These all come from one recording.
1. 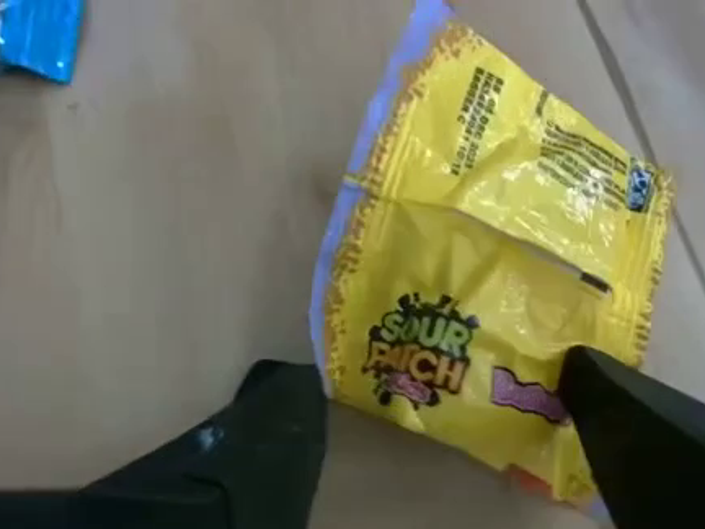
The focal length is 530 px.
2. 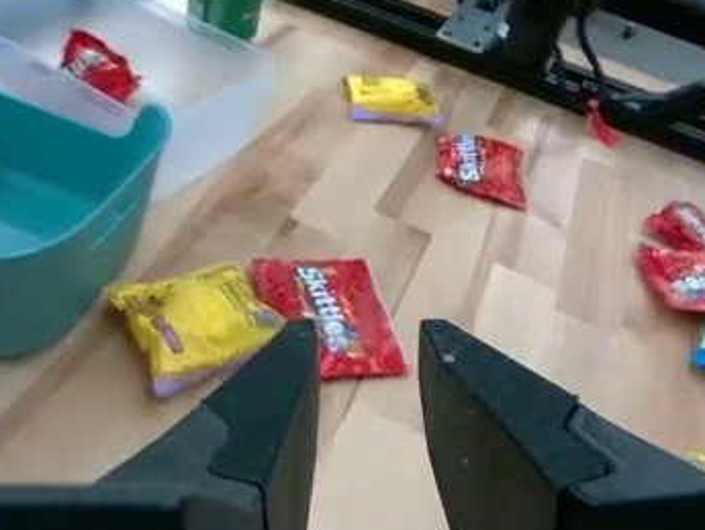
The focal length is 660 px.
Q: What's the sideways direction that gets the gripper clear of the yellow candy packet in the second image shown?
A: right
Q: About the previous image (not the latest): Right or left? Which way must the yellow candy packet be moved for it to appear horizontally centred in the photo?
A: left
